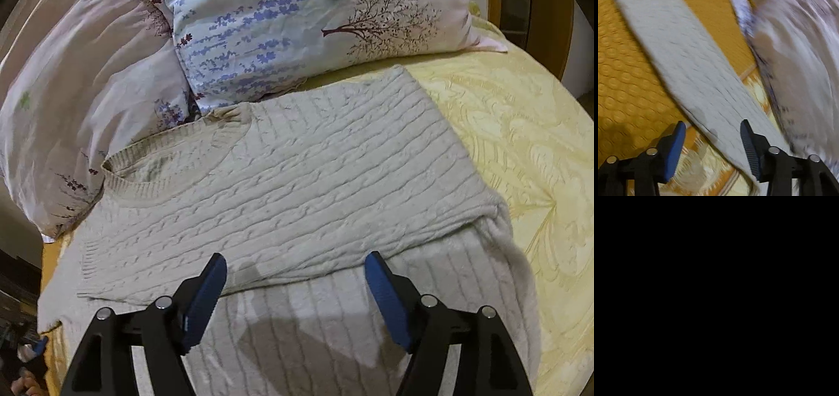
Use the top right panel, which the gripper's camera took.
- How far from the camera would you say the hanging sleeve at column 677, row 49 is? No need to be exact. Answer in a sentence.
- That's 13 cm.
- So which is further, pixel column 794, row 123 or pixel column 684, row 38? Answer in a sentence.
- Pixel column 794, row 123 is more distant.
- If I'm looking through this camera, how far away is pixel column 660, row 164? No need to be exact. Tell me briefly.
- About 7 cm from the camera.
